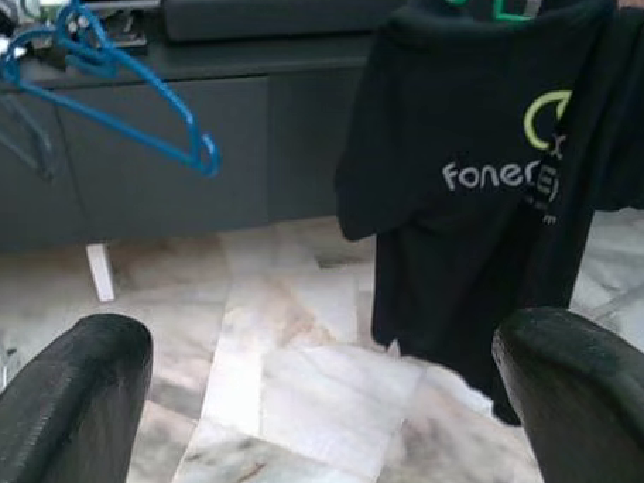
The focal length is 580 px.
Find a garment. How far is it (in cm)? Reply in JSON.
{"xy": [449, 164], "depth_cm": 72.3}
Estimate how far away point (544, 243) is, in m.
0.68
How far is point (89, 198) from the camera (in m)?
1.08
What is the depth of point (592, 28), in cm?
56.5
